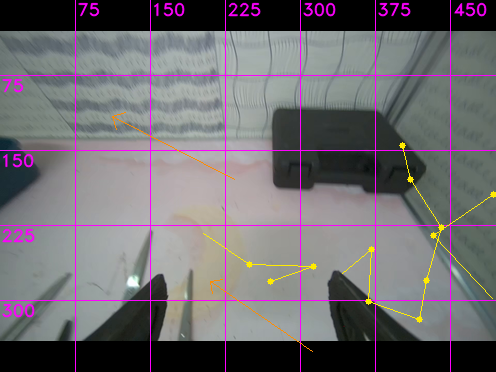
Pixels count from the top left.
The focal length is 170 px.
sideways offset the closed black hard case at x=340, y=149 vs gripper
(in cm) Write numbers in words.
sixteen centimetres to the right
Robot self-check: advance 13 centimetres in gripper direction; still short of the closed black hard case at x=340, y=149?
yes
